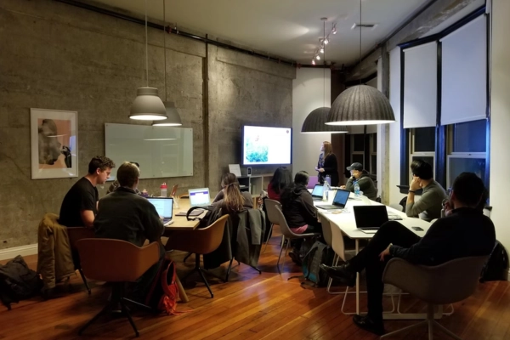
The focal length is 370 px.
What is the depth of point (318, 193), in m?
5.734
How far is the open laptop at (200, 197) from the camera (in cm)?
486.3
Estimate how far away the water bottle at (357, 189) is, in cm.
570.3
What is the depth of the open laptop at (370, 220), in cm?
345.9
